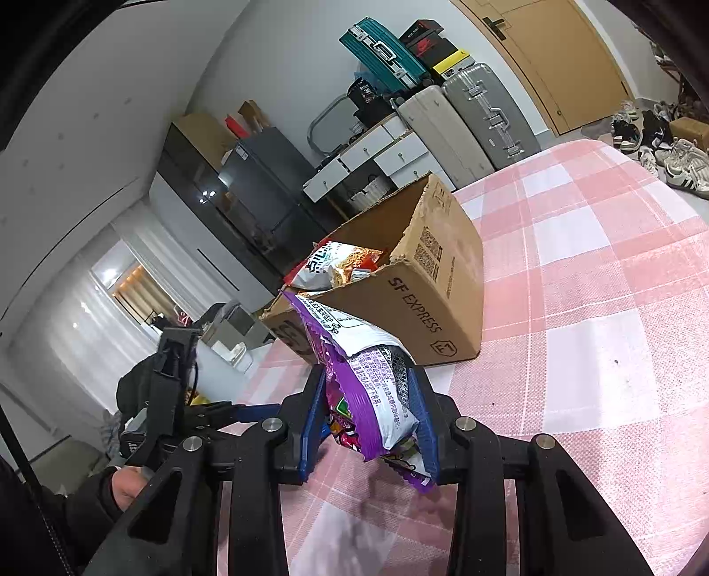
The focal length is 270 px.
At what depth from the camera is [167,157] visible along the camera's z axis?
232.5cm

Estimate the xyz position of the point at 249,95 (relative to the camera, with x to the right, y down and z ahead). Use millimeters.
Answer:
(-1231, -2200, 1988)

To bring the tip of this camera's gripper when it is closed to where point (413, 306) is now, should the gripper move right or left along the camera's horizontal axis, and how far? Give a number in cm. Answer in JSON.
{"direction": "right", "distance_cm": 3.1}

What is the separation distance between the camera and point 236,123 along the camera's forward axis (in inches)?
83.23

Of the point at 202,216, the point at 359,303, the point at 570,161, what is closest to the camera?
the point at 359,303

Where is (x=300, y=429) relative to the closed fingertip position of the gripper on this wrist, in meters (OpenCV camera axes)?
(-0.022, 0.001, -0.053)

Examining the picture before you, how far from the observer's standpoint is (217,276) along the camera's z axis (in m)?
3.542

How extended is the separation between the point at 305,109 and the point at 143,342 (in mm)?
3916

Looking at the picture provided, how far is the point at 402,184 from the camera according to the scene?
1.907m

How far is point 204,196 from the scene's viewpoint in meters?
2.652

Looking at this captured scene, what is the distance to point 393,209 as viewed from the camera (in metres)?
0.320

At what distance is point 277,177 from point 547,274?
2424 mm

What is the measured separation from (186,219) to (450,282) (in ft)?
12.815

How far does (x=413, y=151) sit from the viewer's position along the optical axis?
167.8 centimetres

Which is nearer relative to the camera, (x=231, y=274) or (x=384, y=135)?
(x=384, y=135)

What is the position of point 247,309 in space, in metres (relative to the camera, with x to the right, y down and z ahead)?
(-1.801, 0.043, 3.812)

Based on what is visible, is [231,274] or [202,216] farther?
[231,274]

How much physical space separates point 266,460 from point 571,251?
27.9 centimetres

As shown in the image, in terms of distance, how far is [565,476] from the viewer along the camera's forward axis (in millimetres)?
49

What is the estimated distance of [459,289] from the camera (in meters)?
0.206

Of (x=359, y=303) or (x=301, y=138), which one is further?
(x=301, y=138)

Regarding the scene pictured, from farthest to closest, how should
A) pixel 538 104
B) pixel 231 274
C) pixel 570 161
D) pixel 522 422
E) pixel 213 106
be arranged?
pixel 231 274, pixel 213 106, pixel 538 104, pixel 570 161, pixel 522 422

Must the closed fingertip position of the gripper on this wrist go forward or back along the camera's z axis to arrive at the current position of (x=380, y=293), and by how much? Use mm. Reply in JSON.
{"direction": "forward", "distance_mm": 61}

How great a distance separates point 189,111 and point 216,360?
136.38 inches

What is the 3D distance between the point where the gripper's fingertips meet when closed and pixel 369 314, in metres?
0.088

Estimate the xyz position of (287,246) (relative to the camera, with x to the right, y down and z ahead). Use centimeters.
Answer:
(-83.2, -62.7, 269.5)

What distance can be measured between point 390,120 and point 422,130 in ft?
0.789
